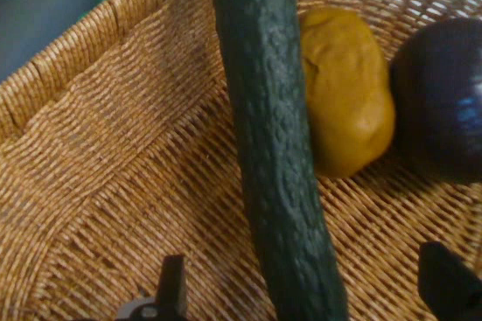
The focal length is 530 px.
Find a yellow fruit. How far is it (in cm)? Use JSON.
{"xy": [346, 91], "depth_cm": 25.1}
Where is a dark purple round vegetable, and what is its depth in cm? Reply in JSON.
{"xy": [443, 98], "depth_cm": 24.3}
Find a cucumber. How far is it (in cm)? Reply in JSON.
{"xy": [272, 143], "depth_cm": 21.8}
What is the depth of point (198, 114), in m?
0.304
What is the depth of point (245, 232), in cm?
28.5
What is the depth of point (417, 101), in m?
0.249
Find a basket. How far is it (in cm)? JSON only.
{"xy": [54, 185], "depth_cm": 27.0}
